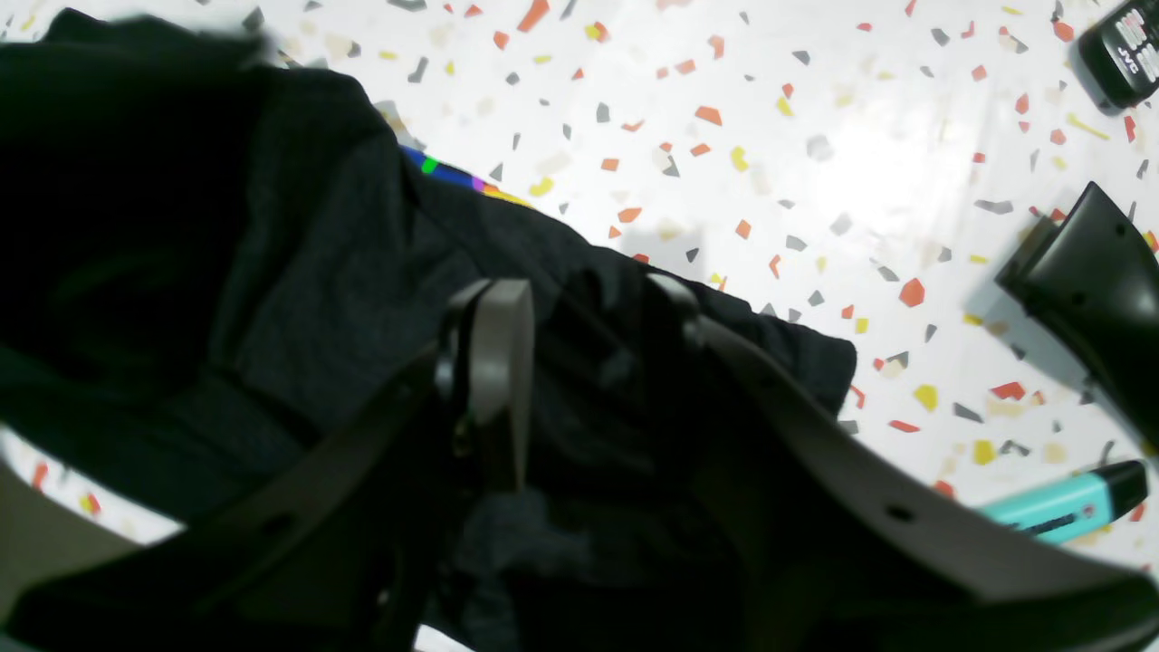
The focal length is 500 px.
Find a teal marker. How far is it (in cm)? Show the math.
Pixel: (1055, 508)
Opposite edges: (1058, 480), (1077, 537)
Size in pixels = √((1077 - 1058)² + (537 - 480)²) = 60 px
Actual size ≈ 3.1 cm
Depth = focal length · actual size / size in pixels = 500 · 3.1 / 60 = 25.8 cm
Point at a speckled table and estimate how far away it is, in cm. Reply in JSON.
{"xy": [816, 165], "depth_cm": 25.2}
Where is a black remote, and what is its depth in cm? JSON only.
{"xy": [1124, 45], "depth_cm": 25.9}
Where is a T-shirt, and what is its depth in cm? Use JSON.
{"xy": [346, 273], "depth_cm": 20.1}
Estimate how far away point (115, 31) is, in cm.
23.0
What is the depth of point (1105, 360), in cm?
24.4
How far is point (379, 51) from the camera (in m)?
0.243
